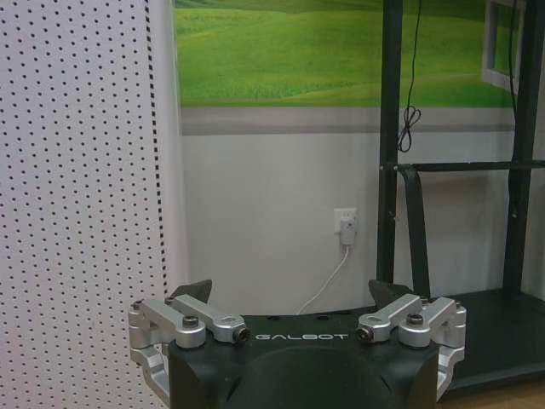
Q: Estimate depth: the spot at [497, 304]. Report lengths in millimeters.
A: 1175 millimeters
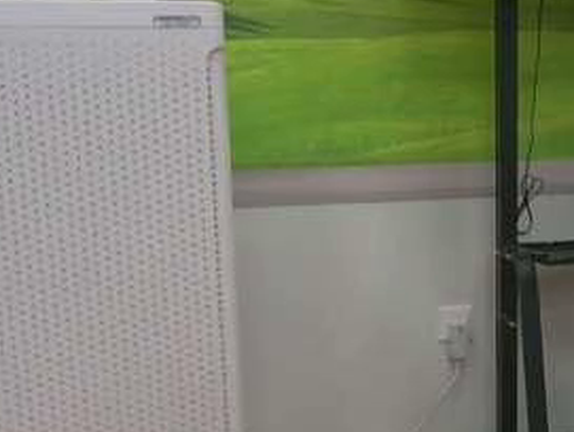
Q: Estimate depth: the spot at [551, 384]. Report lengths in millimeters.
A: 1986 millimeters
